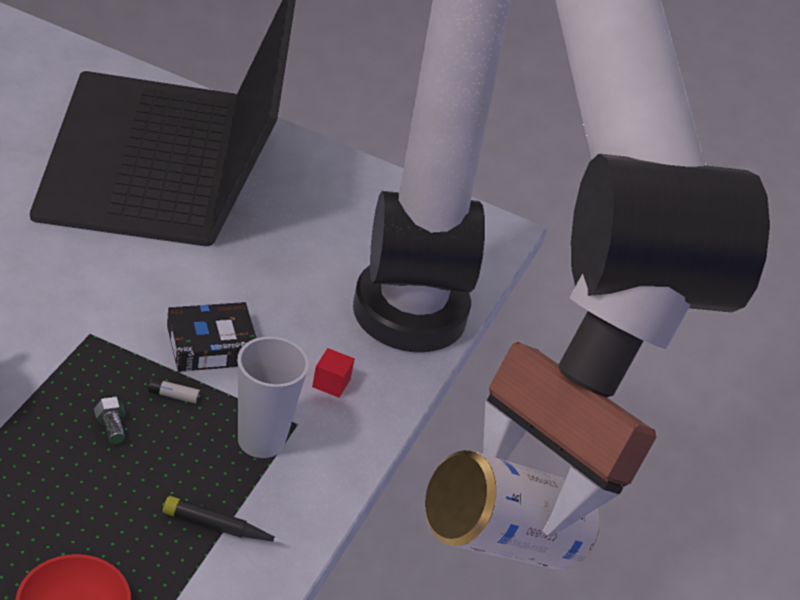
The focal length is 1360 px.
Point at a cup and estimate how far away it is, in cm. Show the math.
Pixel: (265, 400)
Edges: (273, 337), (273, 455)
Apparent size = 455 − 337 = 118 px
True size ≈ 12.0 cm
Distance = focal length × true size / apparent size = 1360 × 12.0 / 118 = 138.3 cm
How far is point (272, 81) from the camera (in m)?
1.524
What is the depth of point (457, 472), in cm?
93.7
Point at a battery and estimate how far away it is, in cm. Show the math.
Pixel: (174, 391)
Edges: (149, 384), (199, 397)
Apparent size = √((199 − 149)² + (397 − 384)²) = 52 px
True size ≈ 5.3 cm
Distance = focal length × true size / apparent size = 1360 × 5.3 / 52 = 138.6 cm
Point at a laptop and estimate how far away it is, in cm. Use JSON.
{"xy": [162, 150], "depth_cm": 166.9}
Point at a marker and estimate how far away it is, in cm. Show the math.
Pixel: (215, 520)
Edges: (165, 504), (284, 542)
Apparent size = √((284 − 165)² + (542 − 504)²) = 125 px
True size ≈ 11.6 cm
Distance = focal length × true size / apparent size = 1360 × 11.6 / 125 = 126.2 cm
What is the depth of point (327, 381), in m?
1.416
